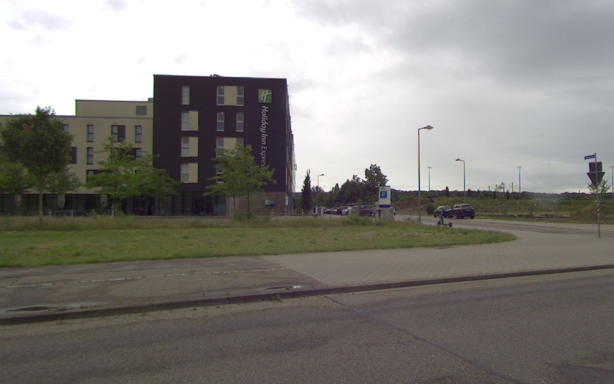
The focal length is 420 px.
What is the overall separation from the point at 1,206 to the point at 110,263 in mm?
63373

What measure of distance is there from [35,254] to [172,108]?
43726mm

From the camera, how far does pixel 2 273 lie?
7977 mm

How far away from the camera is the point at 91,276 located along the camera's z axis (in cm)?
733

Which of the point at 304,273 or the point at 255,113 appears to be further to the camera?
the point at 255,113

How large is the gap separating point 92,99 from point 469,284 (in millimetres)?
68218

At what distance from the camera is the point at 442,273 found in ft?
25.3

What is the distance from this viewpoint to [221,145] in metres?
51.9

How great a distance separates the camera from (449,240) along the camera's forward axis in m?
13.2

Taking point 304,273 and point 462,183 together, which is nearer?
point 304,273

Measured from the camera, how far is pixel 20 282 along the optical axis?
7.02 metres

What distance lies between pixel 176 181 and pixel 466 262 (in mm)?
40512

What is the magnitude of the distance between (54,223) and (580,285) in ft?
76.1

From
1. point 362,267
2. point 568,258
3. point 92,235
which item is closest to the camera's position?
point 362,267

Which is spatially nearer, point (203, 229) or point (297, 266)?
point (297, 266)

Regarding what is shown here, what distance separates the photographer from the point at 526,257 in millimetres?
9338

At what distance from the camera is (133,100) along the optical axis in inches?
2543

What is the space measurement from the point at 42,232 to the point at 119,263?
1269cm

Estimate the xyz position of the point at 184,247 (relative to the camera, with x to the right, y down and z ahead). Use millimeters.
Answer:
(-3273, 1431, 11690)

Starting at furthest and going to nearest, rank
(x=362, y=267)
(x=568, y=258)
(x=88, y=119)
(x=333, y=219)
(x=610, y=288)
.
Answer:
(x=88, y=119) → (x=333, y=219) → (x=568, y=258) → (x=362, y=267) → (x=610, y=288)

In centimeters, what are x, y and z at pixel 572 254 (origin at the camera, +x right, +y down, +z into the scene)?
(652, 148, 991)

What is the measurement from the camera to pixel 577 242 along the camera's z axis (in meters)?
12.8

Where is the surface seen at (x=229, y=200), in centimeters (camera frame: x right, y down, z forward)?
(-927, 97, 5185)
